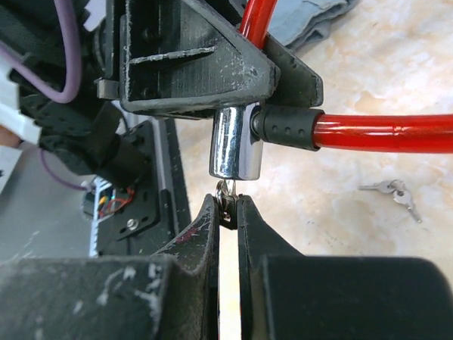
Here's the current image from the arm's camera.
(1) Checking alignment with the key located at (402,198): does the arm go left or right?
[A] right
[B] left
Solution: A
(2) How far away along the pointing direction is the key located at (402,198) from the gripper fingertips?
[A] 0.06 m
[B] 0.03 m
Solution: A
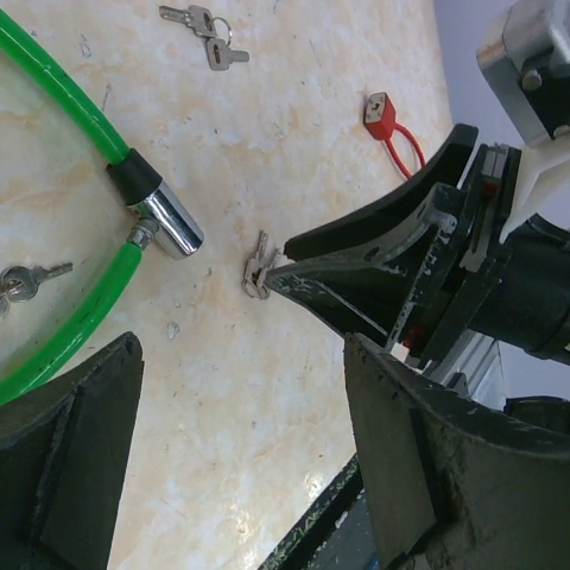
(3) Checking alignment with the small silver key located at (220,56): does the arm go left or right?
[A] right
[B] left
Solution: B
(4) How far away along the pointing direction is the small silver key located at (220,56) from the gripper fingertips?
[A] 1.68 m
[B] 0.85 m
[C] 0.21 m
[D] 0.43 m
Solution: C
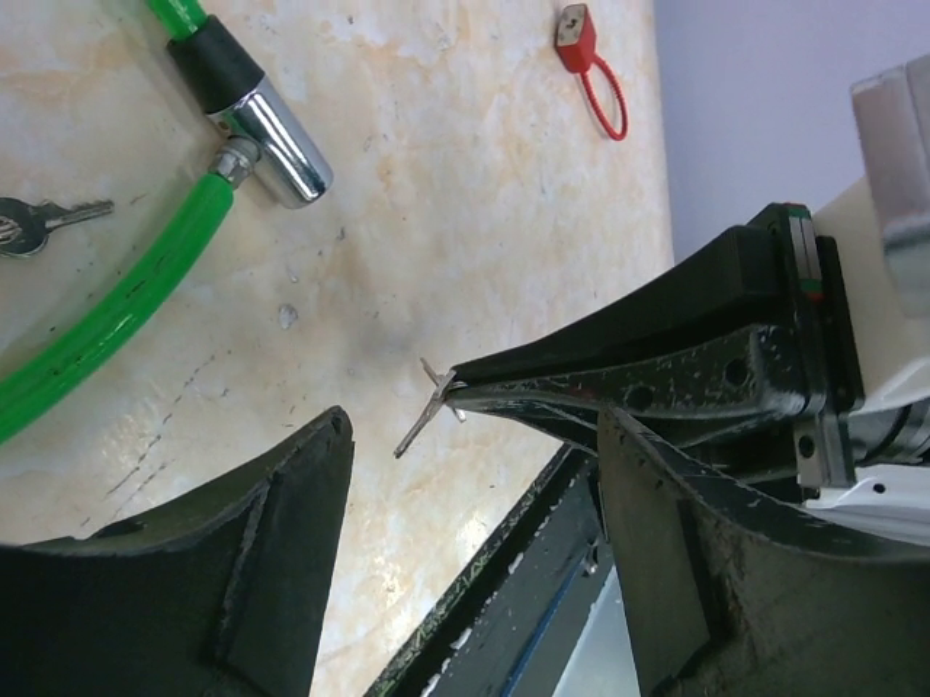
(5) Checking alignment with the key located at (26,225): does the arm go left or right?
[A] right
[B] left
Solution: B
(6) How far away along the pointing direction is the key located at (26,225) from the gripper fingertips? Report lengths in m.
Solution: 0.03 m
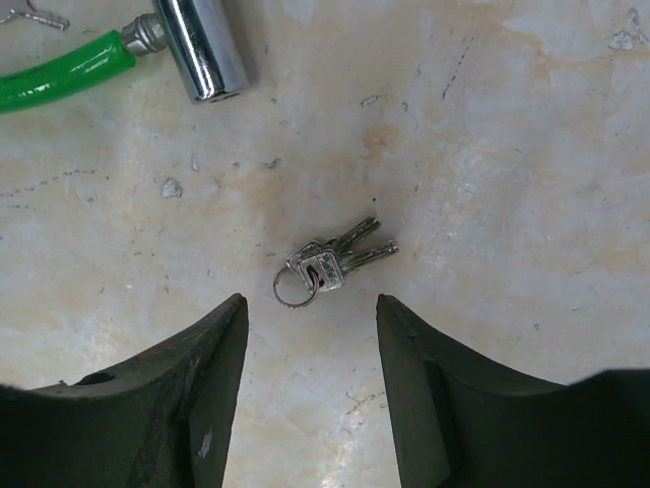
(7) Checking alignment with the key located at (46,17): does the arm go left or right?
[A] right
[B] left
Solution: B
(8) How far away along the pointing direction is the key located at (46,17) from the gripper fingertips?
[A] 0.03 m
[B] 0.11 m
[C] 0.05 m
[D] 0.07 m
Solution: D
